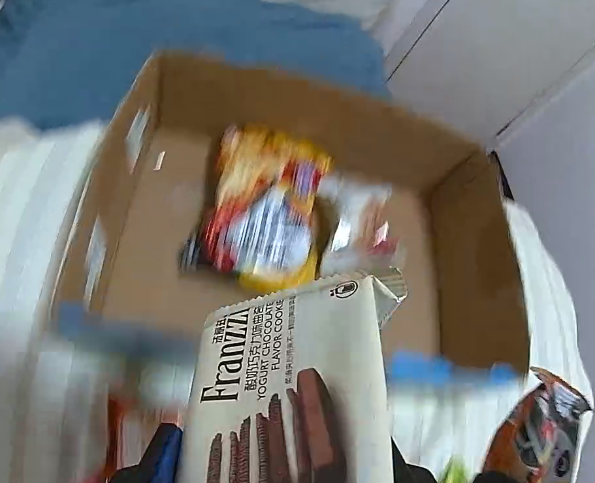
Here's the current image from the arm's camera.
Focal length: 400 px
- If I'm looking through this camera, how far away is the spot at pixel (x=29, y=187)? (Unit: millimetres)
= 310
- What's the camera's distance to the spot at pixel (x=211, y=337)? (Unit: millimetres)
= 122
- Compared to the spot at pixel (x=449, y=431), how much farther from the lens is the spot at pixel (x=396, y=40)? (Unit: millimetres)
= 1294
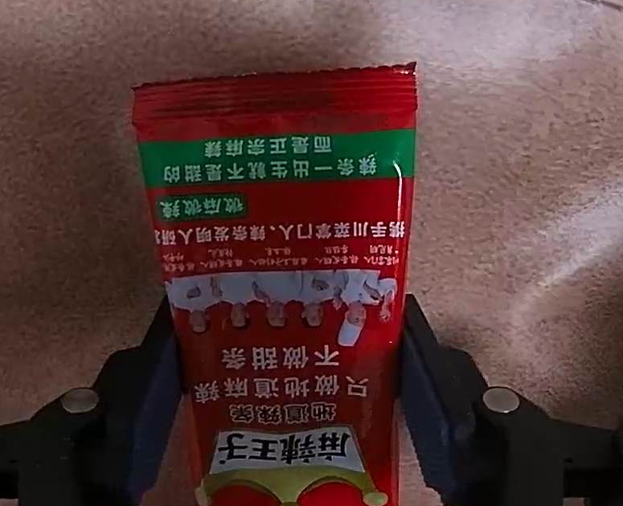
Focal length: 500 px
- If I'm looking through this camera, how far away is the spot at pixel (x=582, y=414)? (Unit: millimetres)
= 141
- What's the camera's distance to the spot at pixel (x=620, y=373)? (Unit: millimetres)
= 138
